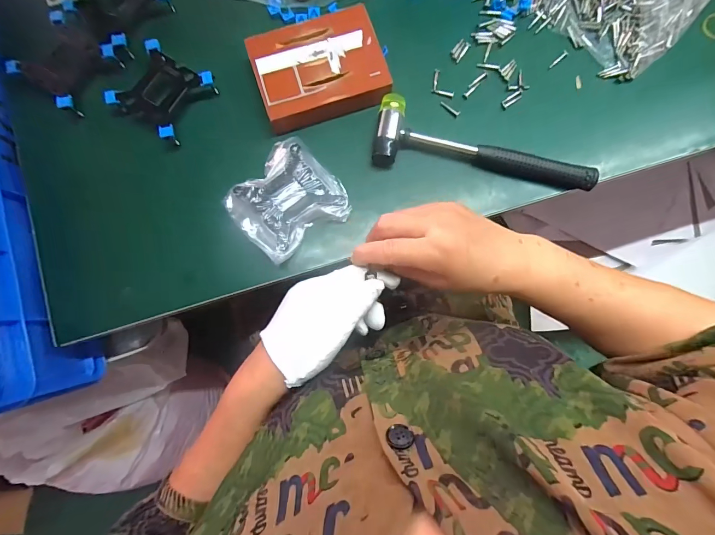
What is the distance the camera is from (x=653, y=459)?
16.4cm

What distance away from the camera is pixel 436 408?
22.1 centimetres

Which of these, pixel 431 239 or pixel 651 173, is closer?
pixel 431 239

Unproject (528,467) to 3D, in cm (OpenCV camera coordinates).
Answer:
(8.1, 9.5, 16.4)

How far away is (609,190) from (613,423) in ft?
3.057

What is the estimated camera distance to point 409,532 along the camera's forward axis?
0.164 metres

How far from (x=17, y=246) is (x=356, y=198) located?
1.215 feet

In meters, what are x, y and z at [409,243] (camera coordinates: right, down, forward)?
(0.043, -0.020, 0.288)

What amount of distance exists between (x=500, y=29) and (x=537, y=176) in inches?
7.26

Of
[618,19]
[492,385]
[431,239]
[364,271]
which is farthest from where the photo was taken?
[618,19]

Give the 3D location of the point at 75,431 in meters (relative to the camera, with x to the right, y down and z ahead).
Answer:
(-0.539, 0.313, 0.660)

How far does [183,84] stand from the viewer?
15.08 inches

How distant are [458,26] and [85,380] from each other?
0.614 m

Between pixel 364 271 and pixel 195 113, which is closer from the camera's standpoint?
pixel 364 271

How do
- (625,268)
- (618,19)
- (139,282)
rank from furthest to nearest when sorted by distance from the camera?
1. (625,268)
2. (618,19)
3. (139,282)

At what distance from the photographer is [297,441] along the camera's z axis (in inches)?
9.49

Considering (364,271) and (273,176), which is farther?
(273,176)

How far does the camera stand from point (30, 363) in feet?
1.128

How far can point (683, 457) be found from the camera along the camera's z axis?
15.7cm

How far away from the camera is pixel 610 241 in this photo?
3.023 feet

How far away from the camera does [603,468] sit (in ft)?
0.550

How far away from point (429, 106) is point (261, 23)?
0.730ft

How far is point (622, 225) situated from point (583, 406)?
3.016 ft
